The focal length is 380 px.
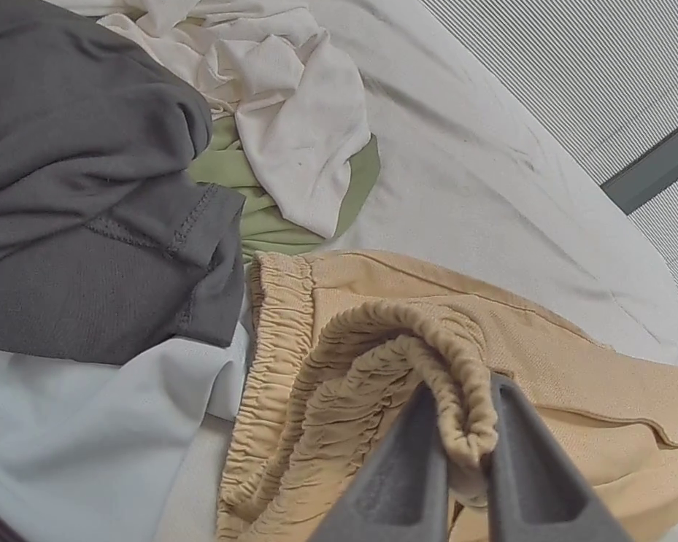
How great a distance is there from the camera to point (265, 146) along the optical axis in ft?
0.776

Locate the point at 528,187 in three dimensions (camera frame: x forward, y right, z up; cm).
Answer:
(56.2, 31.2, 13.4)

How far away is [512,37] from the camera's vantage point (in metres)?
0.922

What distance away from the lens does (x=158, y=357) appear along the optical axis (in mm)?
148

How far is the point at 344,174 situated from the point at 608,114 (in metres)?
1.244

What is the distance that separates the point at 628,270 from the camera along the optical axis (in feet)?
2.308

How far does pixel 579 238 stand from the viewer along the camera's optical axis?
0.585 metres

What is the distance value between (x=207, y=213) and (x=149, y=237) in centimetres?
3.2

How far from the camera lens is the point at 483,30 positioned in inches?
36.80

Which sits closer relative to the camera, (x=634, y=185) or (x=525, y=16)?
(x=525, y=16)

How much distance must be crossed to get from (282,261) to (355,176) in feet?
0.378

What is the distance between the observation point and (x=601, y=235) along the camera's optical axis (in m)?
0.708

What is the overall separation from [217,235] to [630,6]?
131.4 centimetres

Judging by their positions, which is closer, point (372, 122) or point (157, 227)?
point (157, 227)

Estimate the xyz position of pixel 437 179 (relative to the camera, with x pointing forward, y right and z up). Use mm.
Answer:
(396, 106, 100)

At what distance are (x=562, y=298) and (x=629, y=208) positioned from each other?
106.7cm

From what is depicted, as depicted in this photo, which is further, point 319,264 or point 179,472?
point 319,264

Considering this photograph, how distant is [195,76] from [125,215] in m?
0.112

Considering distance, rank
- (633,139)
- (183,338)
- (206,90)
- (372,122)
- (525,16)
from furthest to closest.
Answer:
(633,139)
(525,16)
(372,122)
(206,90)
(183,338)

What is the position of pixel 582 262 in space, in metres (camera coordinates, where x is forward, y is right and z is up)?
(0.530, 0.387, -0.002)

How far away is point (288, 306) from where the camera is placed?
198 millimetres

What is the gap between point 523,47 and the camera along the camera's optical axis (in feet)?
3.064

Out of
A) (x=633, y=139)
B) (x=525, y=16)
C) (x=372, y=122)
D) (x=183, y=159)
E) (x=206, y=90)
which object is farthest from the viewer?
(x=633, y=139)
